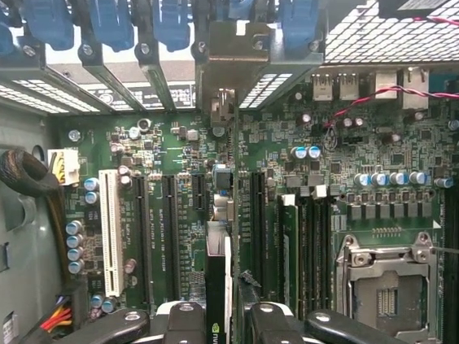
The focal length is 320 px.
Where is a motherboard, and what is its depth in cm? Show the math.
Position in the image: (326, 203)
Opposite edges: (67, 187), (444, 220)
Apparent span = sqrt((444 - 67)^2 + (220 - 187)^2) = 378 px
True span ≈ 27.5 cm
Depth = focal length * true span / apparent span = 320 * 27.5 / 378 = 23.3 cm
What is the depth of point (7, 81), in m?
0.13
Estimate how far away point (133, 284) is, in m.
0.23
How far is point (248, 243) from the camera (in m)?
0.23
